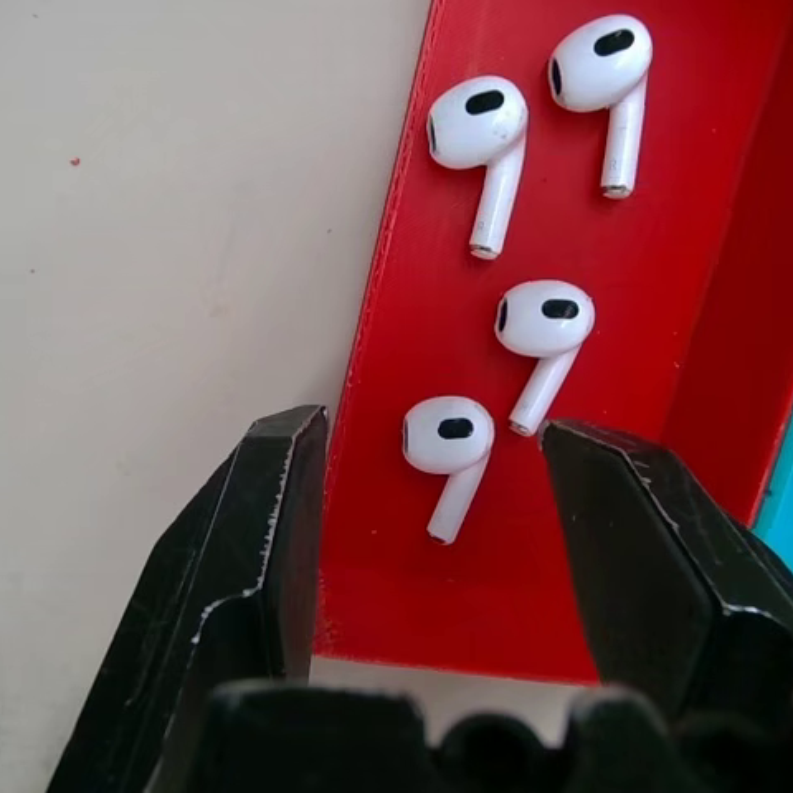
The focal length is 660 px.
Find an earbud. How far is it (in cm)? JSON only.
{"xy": [598, 66], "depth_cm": 11.5}
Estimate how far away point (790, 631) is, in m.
0.061
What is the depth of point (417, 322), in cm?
13.0
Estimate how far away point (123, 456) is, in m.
0.128
